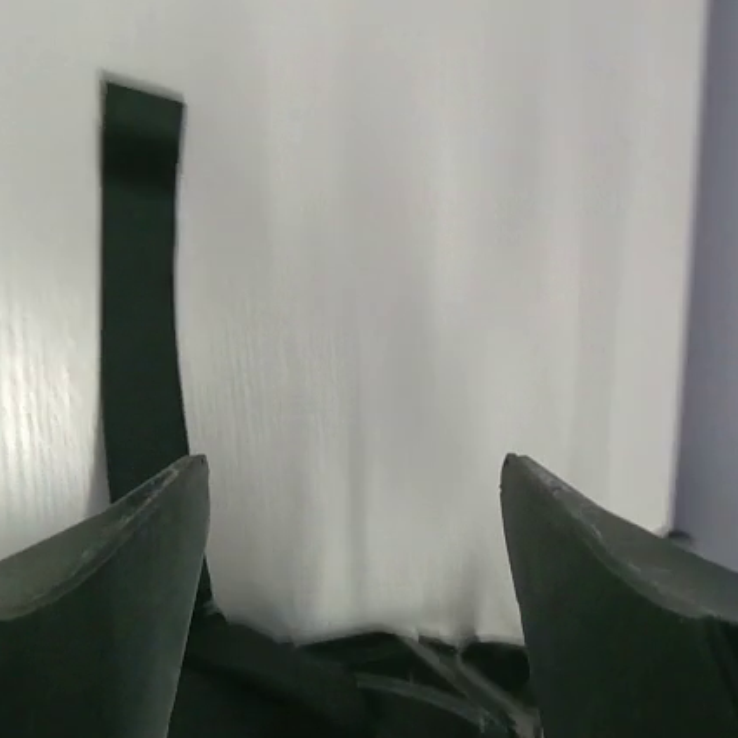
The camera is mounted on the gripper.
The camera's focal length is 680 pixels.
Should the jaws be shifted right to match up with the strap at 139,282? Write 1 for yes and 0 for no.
0
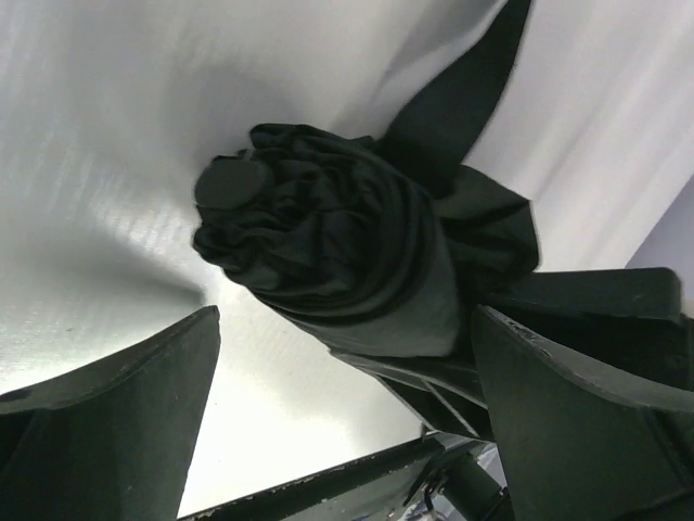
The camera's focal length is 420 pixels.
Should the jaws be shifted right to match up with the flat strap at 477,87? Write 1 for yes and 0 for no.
1
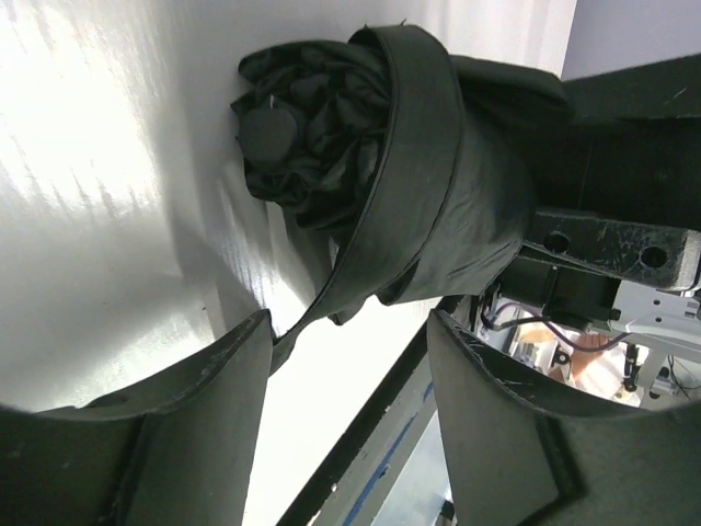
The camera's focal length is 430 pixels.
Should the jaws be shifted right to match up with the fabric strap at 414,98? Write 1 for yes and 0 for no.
1
